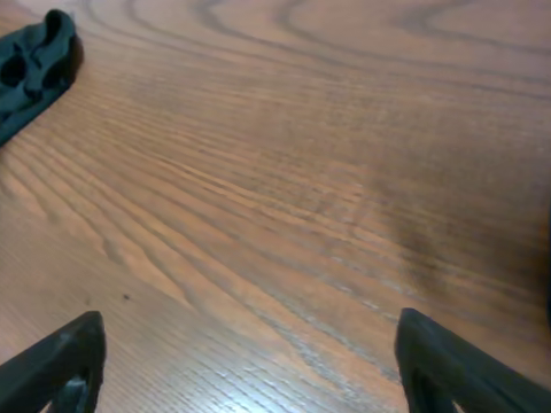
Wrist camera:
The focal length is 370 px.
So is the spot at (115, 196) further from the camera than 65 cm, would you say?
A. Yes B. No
B

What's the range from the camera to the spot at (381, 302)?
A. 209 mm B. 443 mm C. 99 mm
A

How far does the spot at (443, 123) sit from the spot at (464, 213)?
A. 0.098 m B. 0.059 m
B

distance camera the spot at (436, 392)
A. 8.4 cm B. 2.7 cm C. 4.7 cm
A

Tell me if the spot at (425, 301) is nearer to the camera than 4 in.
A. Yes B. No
B

